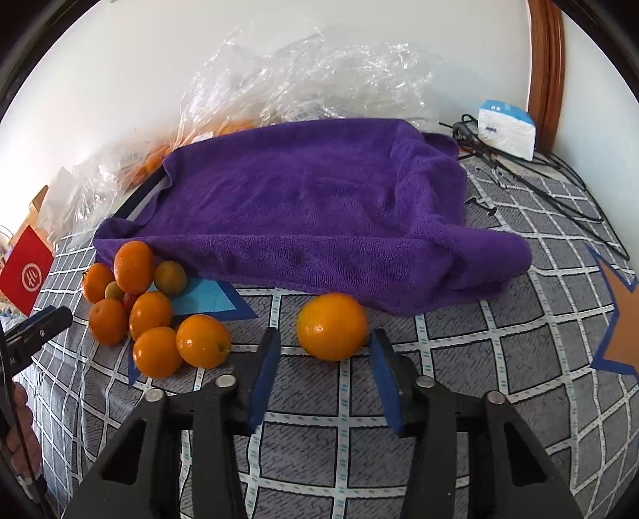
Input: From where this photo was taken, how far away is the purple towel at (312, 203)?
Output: 19.7cm
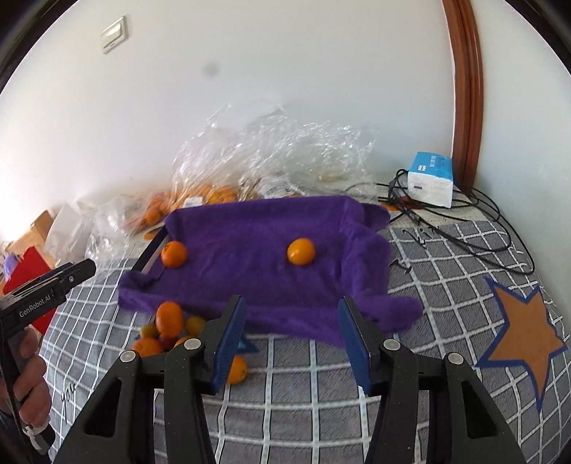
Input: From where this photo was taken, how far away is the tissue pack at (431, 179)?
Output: 32.6cm
